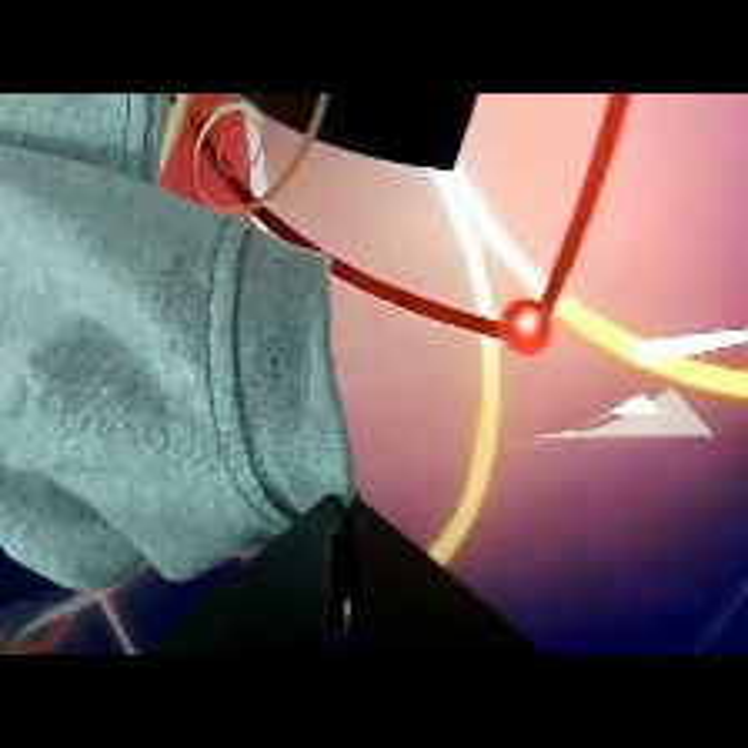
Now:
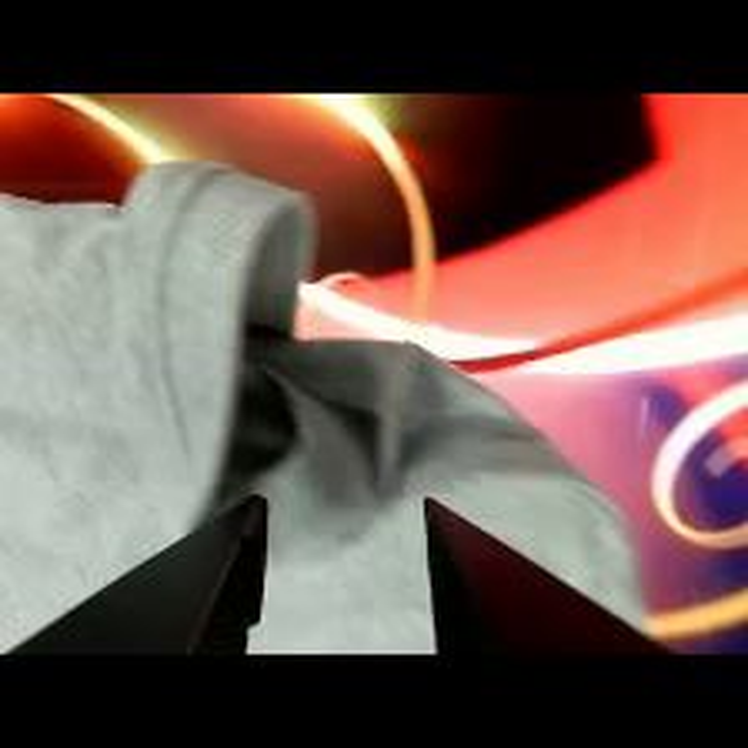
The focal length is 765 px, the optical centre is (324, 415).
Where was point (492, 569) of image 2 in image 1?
on the gripper
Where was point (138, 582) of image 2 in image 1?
on the gripper
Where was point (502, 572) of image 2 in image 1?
on the gripper
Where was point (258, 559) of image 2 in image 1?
on the gripper
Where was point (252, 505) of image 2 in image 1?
on the gripper
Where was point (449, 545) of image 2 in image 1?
on the gripper
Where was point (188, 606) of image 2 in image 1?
on the gripper
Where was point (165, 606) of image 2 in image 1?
on the gripper
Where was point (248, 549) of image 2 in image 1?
on the gripper
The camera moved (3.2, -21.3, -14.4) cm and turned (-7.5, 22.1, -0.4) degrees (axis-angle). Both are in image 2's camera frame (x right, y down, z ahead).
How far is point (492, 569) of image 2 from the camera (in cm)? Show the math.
In image 1: it moves with the camera, so can't triangulate
Depth by eye ≈ 12.4 cm
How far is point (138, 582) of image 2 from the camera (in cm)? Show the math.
In image 1: it moves with the camera, so can't triangulate
Depth by eye ≈ 12.0 cm
